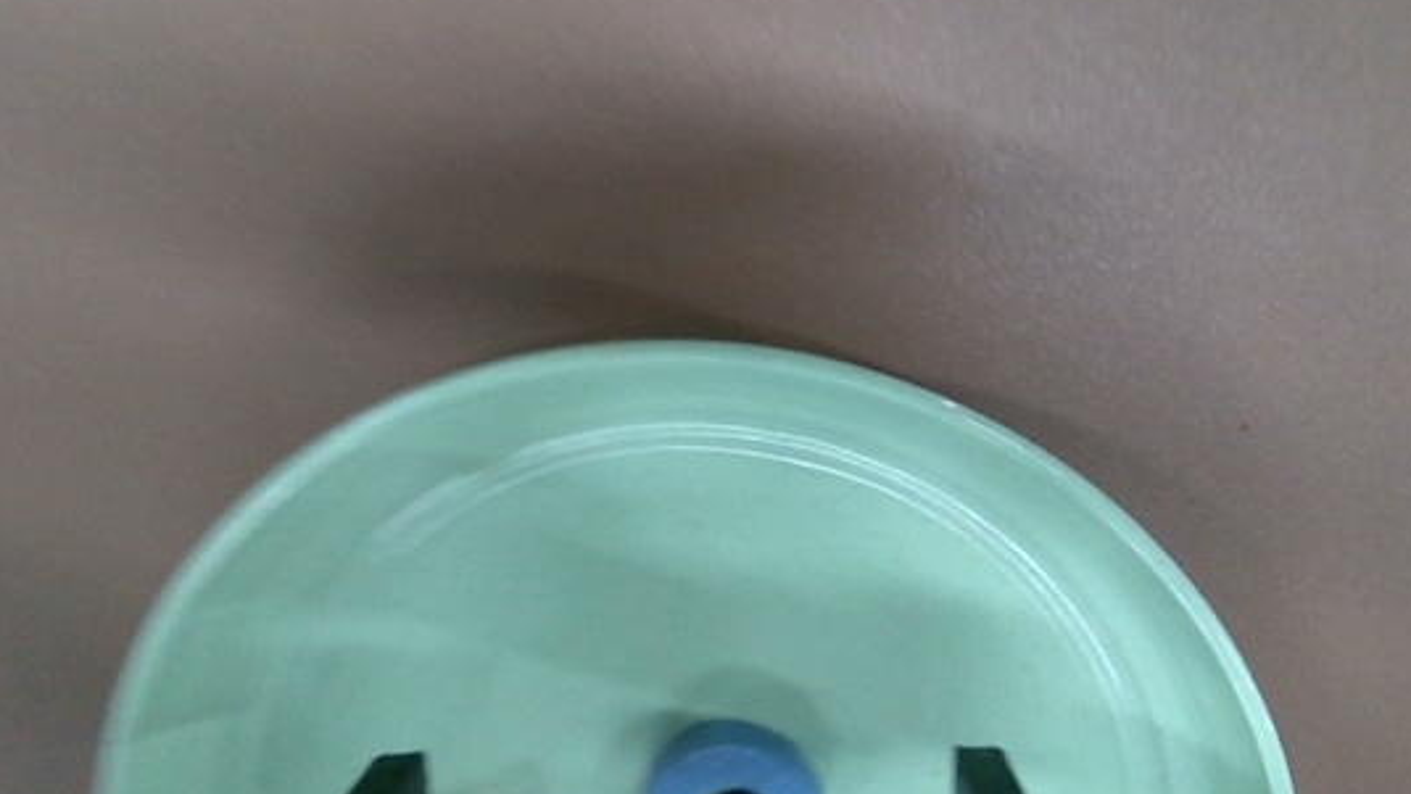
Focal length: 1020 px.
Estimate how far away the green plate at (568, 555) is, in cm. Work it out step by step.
Actual size: about 18.5 cm
Opposite edges: (120, 689), (1254, 689)
Size in the image = 1254 - 120 = 1134 px
Depth = focal length * actual size / size in the image = 1020 * 18.5 / 1134 = 16.6 cm
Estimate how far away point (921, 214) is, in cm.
16.4
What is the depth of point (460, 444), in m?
0.16
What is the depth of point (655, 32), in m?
0.16
